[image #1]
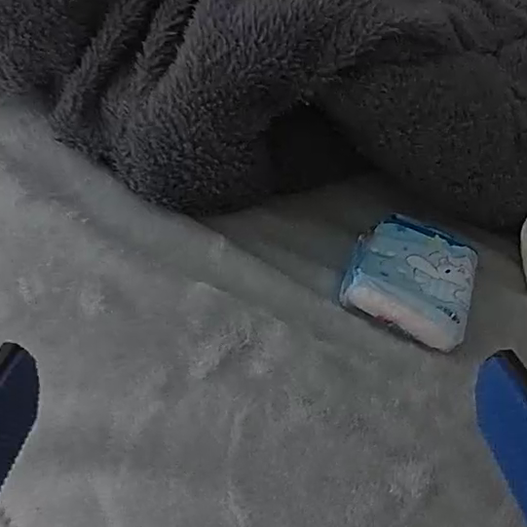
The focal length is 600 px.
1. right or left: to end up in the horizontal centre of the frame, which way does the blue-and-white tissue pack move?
left
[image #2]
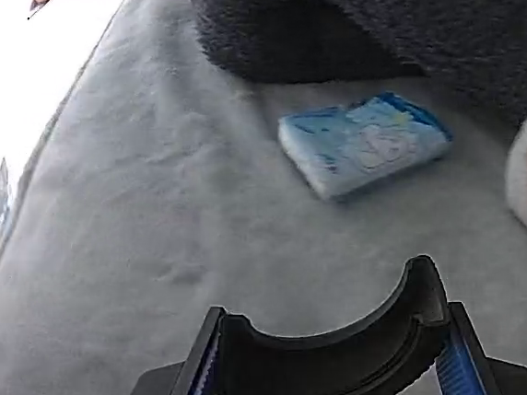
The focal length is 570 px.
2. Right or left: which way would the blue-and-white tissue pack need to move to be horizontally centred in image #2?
left
